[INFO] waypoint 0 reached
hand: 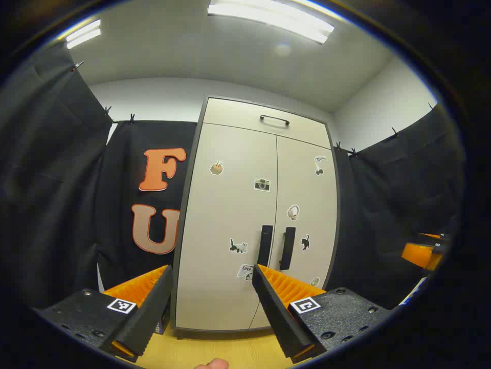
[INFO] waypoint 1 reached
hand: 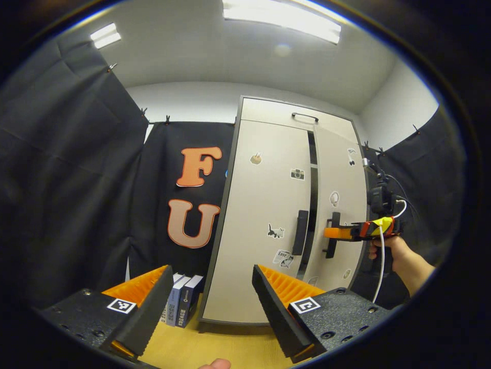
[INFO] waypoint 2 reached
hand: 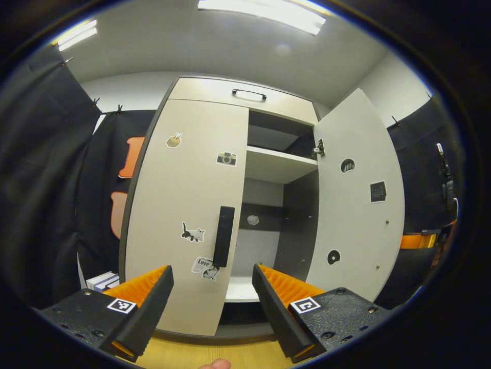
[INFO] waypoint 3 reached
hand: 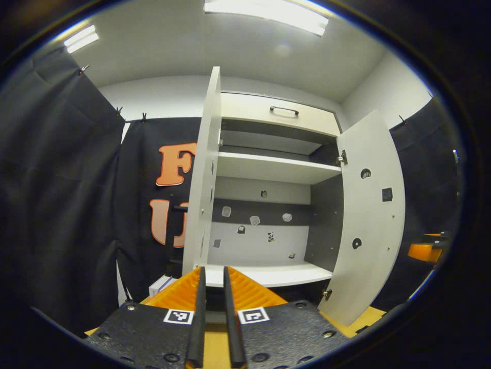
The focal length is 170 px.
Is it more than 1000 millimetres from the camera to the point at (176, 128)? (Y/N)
N

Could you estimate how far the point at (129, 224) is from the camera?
about 678 millimetres

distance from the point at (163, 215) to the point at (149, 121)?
about 620 millimetres

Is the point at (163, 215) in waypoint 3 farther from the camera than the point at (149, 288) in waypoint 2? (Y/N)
Y

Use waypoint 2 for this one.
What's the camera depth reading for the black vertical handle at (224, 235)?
about 314 millimetres

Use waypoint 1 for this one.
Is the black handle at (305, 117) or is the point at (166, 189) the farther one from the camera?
the point at (166, 189)

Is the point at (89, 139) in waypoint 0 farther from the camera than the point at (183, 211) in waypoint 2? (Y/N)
Y

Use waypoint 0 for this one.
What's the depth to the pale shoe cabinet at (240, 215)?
about 445 millimetres

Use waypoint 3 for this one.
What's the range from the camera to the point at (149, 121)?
about 762 millimetres

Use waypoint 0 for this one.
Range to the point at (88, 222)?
about 573 millimetres

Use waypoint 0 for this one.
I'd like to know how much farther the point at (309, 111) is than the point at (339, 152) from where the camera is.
about 1068 millimetres

